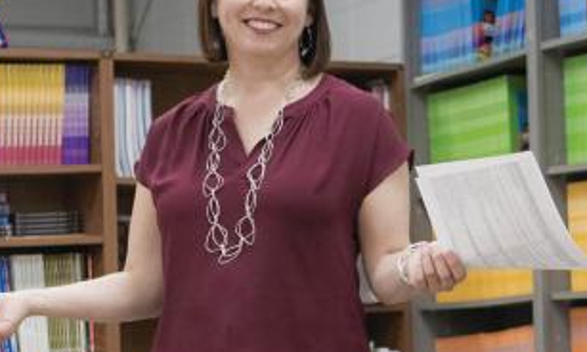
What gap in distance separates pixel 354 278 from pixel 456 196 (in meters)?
0.21

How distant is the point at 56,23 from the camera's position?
326 inches

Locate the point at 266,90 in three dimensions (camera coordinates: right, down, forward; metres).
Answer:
(-0.04, -0.13, 2.90)

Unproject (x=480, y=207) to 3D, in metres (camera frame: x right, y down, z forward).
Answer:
(0.27, 0.04, 2.66)

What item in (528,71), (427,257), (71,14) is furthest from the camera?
(71,14)

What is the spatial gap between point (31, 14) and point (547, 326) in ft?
13.1

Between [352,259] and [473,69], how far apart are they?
8.19 feet

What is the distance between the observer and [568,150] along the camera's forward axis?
4.82 meters

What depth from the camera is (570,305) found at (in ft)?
16.0

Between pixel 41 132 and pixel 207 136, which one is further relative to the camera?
pixel 41 132

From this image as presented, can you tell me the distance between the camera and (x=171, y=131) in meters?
2.92

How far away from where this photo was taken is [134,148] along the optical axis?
220 inches

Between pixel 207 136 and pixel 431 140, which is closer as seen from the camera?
pixel 207 136

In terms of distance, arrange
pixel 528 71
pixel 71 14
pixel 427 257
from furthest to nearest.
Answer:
pixel 71 14 > pixel 528 71 > pixel 427 257

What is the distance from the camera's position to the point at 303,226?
2718 mm

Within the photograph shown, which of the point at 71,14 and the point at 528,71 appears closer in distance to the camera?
the point at 528,71

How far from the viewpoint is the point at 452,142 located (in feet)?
17.7

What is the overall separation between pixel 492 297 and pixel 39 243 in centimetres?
133

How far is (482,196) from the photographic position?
2.66 meters

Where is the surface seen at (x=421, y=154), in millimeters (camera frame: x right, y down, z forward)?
(380, -65, 5571)

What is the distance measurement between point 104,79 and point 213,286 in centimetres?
285

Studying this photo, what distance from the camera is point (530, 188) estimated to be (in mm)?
2618

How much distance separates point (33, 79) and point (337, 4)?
151 cm
